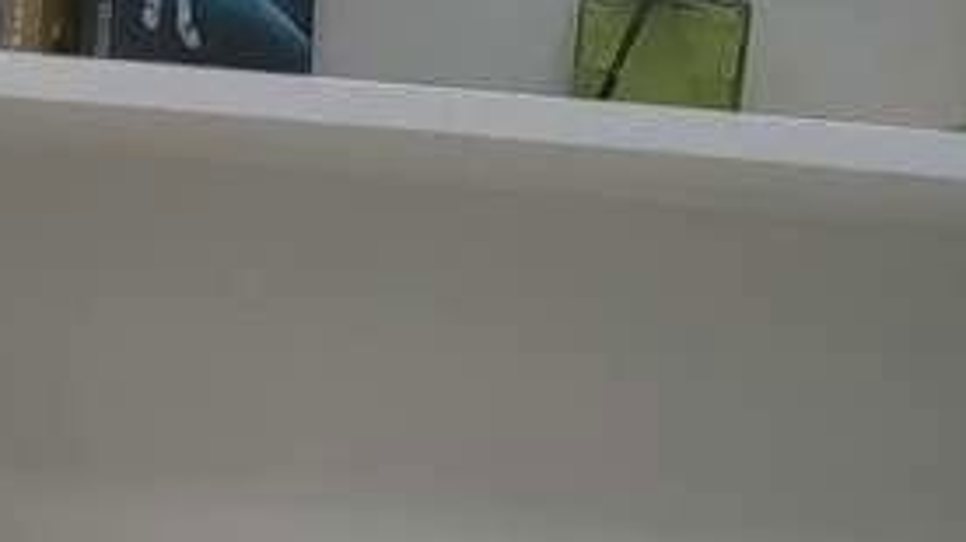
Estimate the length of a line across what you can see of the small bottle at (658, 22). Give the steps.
True span ≈ 8.7 cm
Endpoints: (578, 14), (748, 31)
Apparent span = sqrt((748 - 578)^2 + (31 - 14)^2) = 171 px
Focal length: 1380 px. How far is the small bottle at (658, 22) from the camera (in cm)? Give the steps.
Depth = focal length * true span / apparent span = 1380 * 8.7 / 171 = 70.2 cm
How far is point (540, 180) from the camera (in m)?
0.672
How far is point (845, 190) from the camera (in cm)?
58.7
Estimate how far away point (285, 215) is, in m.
0.770
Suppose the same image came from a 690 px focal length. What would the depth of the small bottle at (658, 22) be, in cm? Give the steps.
Depth = focal length * true span / apparent span = 690 * 8.7 / 171 = 35.1 cm
